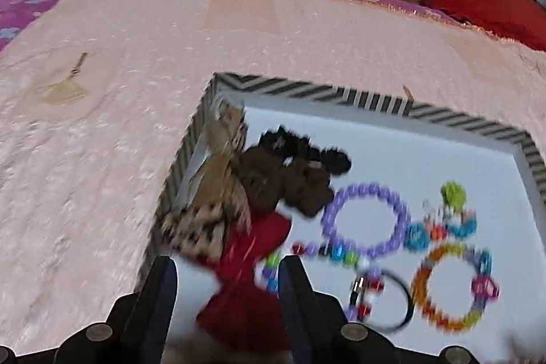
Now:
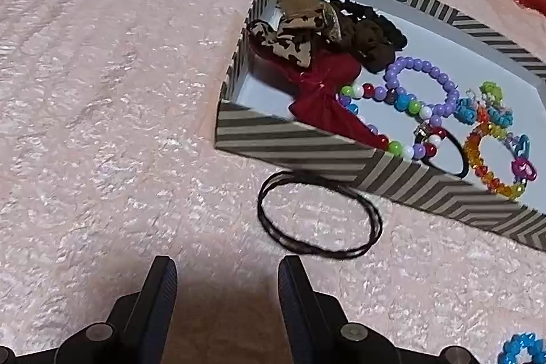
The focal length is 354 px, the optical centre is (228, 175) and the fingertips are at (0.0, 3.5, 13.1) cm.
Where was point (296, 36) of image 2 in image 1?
[206, 226]
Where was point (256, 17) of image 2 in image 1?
[176, 185]
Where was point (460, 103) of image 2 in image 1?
[410, 230]
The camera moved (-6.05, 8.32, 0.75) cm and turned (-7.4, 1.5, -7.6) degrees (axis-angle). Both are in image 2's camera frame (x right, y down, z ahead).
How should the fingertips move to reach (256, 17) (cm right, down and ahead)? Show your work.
Same point in image 1: (176, 185)
Lens distortion: too large to triangulate
Estimated depth ≈ 22.6 cm
Right of the camera ≈ 1.9 cm
Down from the camera ≈ -10.9 cm
Offset = (right, down, depth) − fingertips = (1.9, -10.9, 22.6) − (0.0, 3.5, 13.1) = (1.9, -14.4, 9.5) cm
Between the fingers? no
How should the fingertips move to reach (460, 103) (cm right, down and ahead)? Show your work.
Same point in image 1: (410, 230)
Lens distortion: too large to triangulate
Estimated depth ≈ 22.7 cm
Right of the camera ≈ 18.0 cm
Down from the camera ≈ -5.6 cm
Offset = (right, down, depth) − fingertips = (18.0, -5.6, 22.7) − (0.0, 3.5, 13.1) = (18.0, -9.1, 9.6) cm
Between the fingers? no
